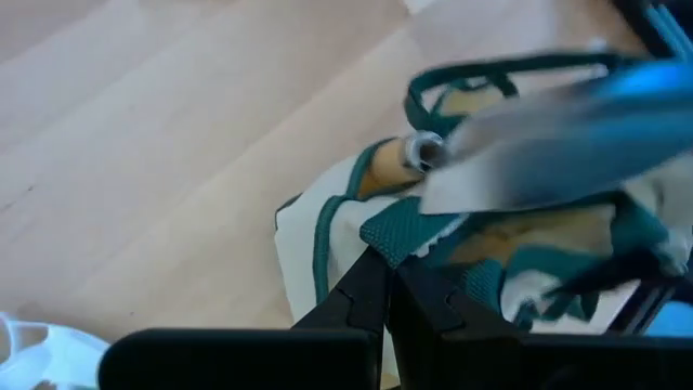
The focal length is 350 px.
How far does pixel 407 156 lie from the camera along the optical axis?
0.360 feet

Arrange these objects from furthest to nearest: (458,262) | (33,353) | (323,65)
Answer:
(323,65) → (33,353) → (458,262)

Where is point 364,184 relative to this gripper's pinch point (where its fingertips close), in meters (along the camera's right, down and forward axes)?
(-0.005, -0.024, 0.014)

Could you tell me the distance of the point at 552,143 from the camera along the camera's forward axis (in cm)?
9.6

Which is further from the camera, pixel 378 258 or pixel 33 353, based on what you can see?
pixel 33 353

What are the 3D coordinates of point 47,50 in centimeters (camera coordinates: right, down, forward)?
(-20.6, -10.1, 23.6)

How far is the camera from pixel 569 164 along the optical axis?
9.5cm

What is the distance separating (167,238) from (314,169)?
0.379ft

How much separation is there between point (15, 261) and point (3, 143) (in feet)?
0.251

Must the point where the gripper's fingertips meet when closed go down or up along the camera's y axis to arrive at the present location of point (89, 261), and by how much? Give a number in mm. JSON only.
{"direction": "down", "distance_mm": 23}

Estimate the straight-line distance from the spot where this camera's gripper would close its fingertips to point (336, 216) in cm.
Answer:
2.4

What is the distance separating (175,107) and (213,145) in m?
0.038

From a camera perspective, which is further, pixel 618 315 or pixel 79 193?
pixel 618 315

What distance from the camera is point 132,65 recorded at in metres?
0.248

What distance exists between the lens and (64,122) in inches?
9.21

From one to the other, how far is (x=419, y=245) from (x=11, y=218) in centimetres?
26.7

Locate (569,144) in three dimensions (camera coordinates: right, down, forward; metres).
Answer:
(0.060, -0.015, 0.095)

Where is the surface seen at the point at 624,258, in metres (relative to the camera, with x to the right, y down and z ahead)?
(0.095, 0.021, 0.121)

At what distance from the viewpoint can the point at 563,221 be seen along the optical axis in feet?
0.387

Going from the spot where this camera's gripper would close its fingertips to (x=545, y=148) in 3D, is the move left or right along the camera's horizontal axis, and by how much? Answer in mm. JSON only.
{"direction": "right", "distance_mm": 44}

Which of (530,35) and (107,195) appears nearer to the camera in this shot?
(107,195)

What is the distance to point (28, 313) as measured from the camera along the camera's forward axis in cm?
21.9

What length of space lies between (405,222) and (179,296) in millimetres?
205

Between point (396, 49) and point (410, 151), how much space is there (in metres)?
0.222

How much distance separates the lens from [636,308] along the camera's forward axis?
0.326 metres

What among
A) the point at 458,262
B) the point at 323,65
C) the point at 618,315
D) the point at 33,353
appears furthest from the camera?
the point at 618,315

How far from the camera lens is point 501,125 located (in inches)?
4.08
